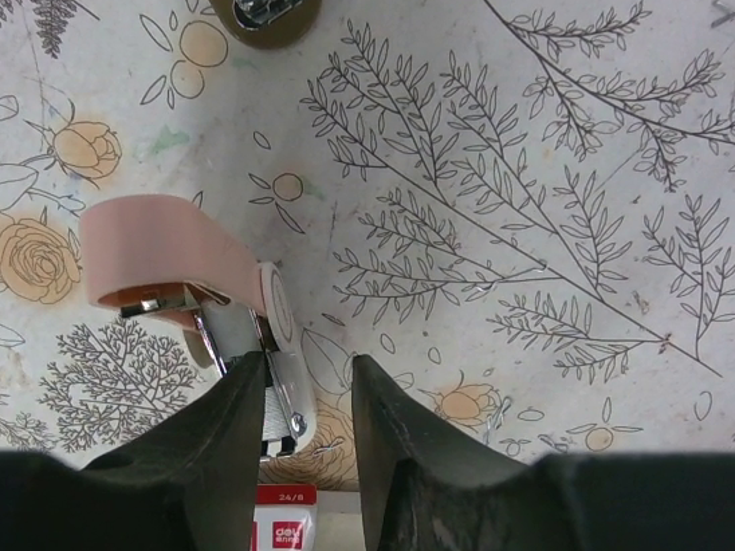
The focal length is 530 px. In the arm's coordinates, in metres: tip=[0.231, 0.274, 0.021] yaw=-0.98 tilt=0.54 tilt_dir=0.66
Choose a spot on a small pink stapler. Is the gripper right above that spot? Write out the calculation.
Small pink stapler: pixel (158, 259)
Spot straight below the gripper: (310, 347)
Gap right in the image ~ -0.022 m
Gap up in the image ~ 0.045 m
Image right, in the arm's axes = (cos(yaw), sin(yaw)) = (cos(-0.98), sin(-0.98)) = (0.557, -0.830)
Image up, in the arm's axes = (-sin(yaw), cos(yaw)) = (0.830, 0.557)
Move = gap right * image right + gap up * image up = -0.022 * (0.557, -0.830) + 0.045 * (0.830, 0.557) = (0.025, 0.043) m
Goal = tip + move = (0.231, 0.274) + (0.025, 0.043) = (0.256, 0.317) m
Distance to move = sqrt(0.025**2 + 0.043**2) = 0.050 m
Lined up (within 0.02 m)? 0.050 >= 0.02, so no
